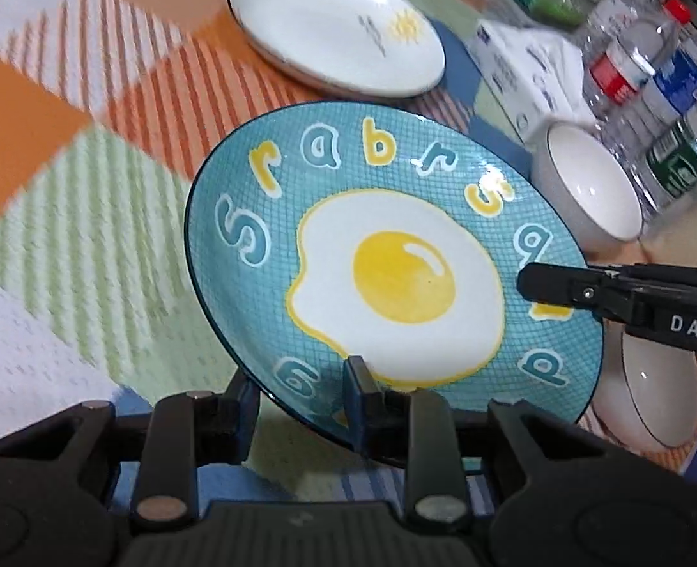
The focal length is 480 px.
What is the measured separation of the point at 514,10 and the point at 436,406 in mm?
576

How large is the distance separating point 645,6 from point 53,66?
59.9 centimetres

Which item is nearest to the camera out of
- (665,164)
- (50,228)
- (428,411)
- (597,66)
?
(428,411)

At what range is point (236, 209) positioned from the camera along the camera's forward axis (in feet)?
0.586

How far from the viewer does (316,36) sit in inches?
15.19

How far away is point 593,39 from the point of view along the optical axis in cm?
47.0

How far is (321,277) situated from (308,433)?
95 millimetres

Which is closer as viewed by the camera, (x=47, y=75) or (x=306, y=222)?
(x=306, y=222)

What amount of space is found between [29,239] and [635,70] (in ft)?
1.915

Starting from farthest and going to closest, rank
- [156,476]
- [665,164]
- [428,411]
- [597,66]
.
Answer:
[597,66], [665,164], [428,411], [156,476]

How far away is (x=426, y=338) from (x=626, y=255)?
34.5 cm

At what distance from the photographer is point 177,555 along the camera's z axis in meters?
0.051

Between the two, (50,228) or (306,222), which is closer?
(306,222)

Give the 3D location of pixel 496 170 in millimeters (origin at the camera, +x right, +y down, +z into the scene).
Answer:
(81, -60, 245)

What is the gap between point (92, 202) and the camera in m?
0.248

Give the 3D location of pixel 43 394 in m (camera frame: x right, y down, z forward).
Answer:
(-0.149, 0.057, 0.196)

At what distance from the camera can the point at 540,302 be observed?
21.7cm

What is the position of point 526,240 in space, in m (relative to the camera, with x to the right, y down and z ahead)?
(0.093, -0.021, 0.237)

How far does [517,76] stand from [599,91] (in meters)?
0.142

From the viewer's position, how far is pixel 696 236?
378 mm

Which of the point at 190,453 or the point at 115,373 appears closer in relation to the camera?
the point at 190,453

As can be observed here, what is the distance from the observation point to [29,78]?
0.262 m

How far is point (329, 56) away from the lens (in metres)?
0.378
